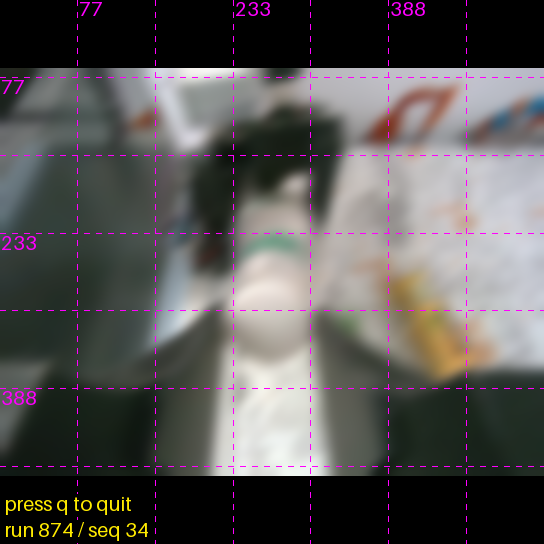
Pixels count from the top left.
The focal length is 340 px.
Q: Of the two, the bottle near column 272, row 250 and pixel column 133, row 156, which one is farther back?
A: pixel column 133, row 156
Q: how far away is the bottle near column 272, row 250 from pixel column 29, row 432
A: 13.7 cm
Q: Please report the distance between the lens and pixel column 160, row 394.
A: 6.3 cm
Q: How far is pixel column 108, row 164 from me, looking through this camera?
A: 73.3 cm
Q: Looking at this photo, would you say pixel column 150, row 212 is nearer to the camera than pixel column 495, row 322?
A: nope
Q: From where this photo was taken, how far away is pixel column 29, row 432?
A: 3.5 cm
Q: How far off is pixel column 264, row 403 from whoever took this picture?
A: 47.3 cm
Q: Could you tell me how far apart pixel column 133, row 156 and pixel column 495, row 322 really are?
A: 78.4 cm
